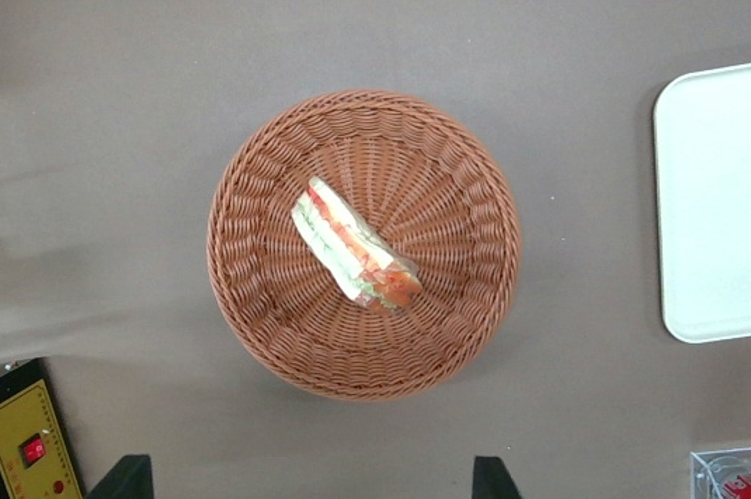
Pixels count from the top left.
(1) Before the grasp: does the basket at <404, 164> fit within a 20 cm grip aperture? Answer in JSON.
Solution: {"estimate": false}
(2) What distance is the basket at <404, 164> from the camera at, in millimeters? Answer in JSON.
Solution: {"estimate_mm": 531}
